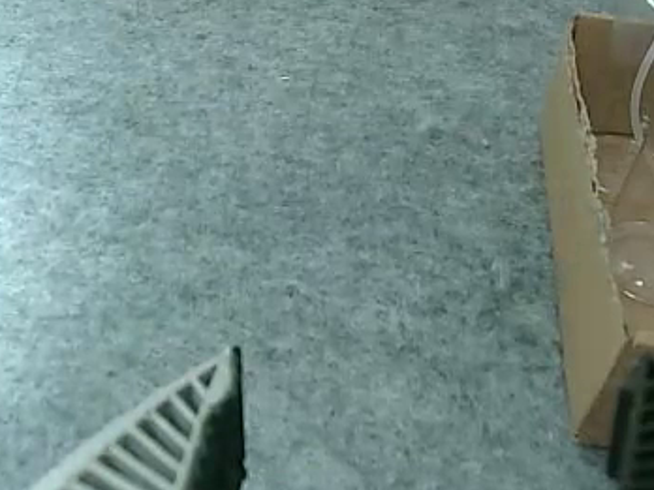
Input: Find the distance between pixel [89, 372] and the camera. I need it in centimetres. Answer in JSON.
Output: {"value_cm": 25.7}
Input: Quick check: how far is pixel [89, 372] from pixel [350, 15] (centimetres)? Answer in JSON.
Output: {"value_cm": 22.4}
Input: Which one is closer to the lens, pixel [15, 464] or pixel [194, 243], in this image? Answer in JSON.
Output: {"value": "pixel [15, 464]"}
